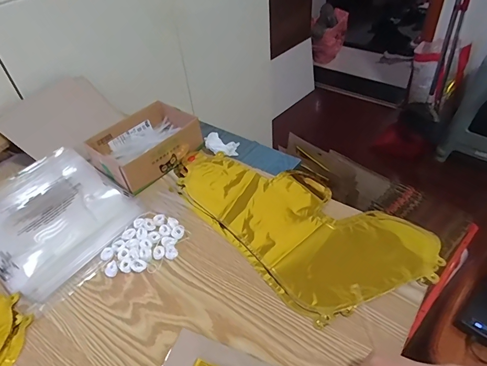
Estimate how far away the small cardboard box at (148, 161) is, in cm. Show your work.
Endpoints: (99, 170), (195, 116)
Actual span: about 21.5 cm
Apparent span = sqrt((195 - 99)^2 + (170 - 116)^2) = 110 px
Focal length: about 350 px
Distance from the camera = focal length * actual span / apparent span = 350 * 21.5 / 110 = 68.4 cm
